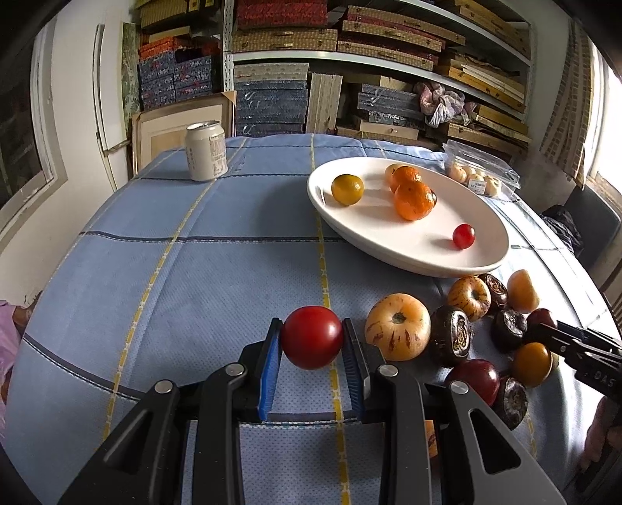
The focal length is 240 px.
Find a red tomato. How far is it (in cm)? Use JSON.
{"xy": [311, 338], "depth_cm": 10.4}
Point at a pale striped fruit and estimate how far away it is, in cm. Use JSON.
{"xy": [399, 326], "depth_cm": 13.6}
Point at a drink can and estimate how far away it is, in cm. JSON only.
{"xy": [206, 155], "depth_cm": 30.3}
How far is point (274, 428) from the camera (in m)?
0.115
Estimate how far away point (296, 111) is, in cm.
109.1
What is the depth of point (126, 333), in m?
0.144
